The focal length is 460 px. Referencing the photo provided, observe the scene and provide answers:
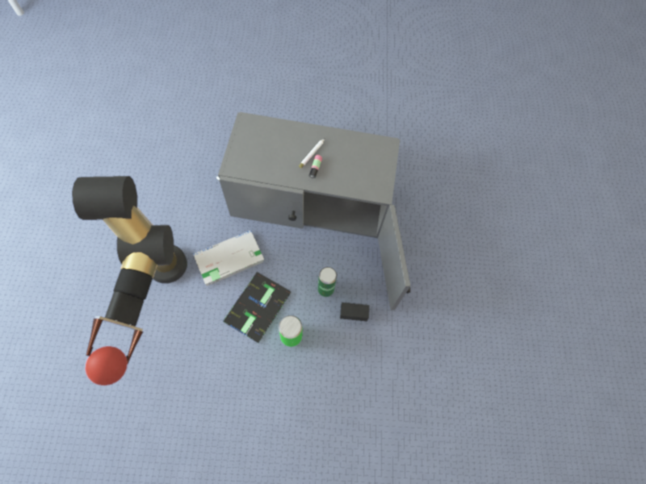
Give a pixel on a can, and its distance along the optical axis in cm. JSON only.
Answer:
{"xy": [291, 331], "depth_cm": 129.2}

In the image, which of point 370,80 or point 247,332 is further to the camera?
point 370,80

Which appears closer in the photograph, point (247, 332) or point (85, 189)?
point (85, 189)

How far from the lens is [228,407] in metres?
1.317

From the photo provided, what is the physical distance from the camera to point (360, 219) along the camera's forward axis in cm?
156.9

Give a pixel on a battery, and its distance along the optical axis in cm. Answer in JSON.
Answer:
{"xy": [315, 166], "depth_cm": 135.9}

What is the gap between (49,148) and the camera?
164.9 cm

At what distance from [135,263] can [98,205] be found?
149 mm

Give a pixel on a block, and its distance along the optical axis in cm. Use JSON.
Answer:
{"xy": [354, 311], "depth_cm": 140.7}

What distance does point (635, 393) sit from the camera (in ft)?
4.528

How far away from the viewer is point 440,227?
5.194ft

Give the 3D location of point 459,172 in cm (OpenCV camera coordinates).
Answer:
(49.5, -25.3, 167.8)

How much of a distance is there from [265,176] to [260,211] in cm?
16.6

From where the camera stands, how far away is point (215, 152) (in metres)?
1.671

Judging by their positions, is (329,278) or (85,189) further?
(329,278)

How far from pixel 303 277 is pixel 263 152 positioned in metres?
0.411

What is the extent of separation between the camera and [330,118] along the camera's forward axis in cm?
175.4

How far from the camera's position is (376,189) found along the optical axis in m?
1.360

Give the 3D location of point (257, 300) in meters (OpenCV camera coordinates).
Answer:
(-0.204, 0.182, 1.438)

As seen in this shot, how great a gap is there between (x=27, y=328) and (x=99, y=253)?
295 millimetres
